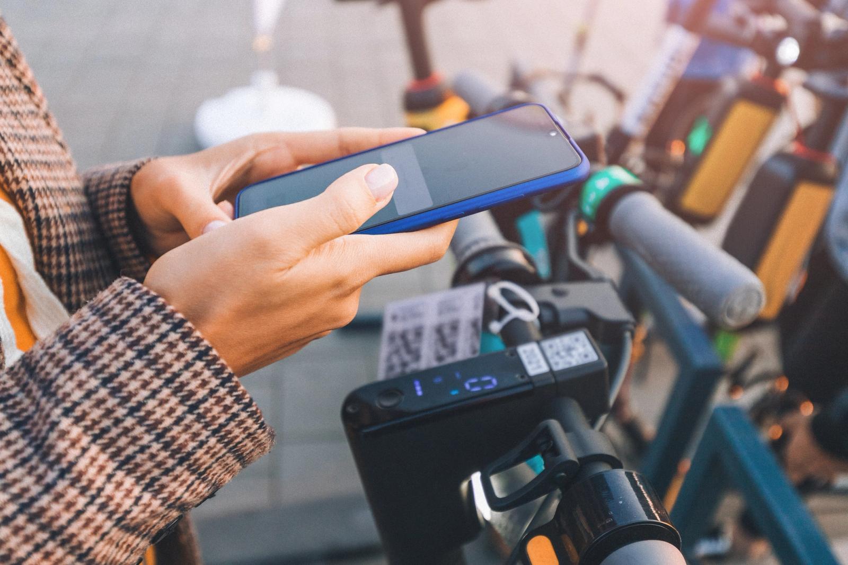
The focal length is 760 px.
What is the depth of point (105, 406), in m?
0.262
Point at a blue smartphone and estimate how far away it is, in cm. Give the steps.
Position in the image: (447, 170)
Endpoints: (236, 206), (579, 150)
Apparent size = √((579 − 236)² + (206 − 150)²) = 348 px
True size ≈ 16.9 cm
Distance = focal length × true size / apparent size = 760 × 16.9 / 348 = 36.9 cm
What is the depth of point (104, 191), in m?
0.390
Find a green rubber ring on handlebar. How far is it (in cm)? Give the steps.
Position in the image: (604, 188)
Endpoints: (580, 207), (627, 169)
Apparent size = √((627 − 580)² + (207 − 169)²) = 60 px
True size ≈ 3.2 cm
Distance = focal length × true size / apparent size = 760 × 3.2 / 60 = 40.5 cm
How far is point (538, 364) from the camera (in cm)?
31.8
